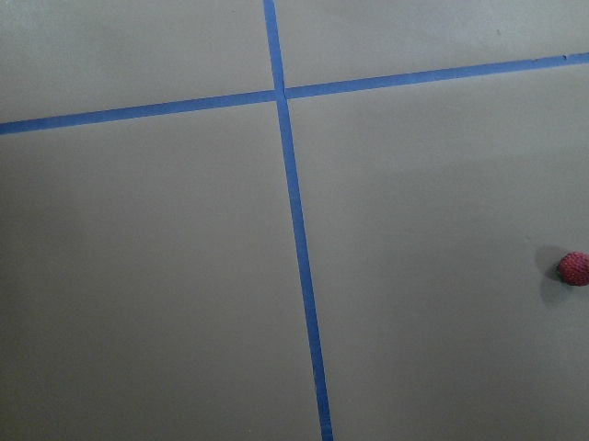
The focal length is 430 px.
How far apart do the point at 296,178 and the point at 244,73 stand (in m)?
0.106

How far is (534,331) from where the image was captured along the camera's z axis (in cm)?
39.3

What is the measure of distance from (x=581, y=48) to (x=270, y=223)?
1.095 ft

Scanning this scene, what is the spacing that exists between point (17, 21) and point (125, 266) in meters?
0.241

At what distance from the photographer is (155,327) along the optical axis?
38.1 cm

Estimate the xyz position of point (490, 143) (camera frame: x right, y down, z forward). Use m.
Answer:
(0.179, -0.073, 0.394)

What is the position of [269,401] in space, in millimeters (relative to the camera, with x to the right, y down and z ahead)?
(-23, 160, 383)

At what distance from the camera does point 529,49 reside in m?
0.396

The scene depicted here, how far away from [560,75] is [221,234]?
0.347 m

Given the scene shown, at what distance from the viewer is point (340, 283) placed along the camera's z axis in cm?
38.7

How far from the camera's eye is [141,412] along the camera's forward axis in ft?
1.244

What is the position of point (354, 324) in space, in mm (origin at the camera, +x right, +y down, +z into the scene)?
(54, 92, 387)

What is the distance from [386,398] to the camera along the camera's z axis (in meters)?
0.387

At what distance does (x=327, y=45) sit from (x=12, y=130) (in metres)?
0.291

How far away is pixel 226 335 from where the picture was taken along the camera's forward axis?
1.256ft

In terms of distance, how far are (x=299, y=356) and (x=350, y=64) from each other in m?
0.269

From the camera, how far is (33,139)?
0.379 metres

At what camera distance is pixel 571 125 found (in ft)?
1.300
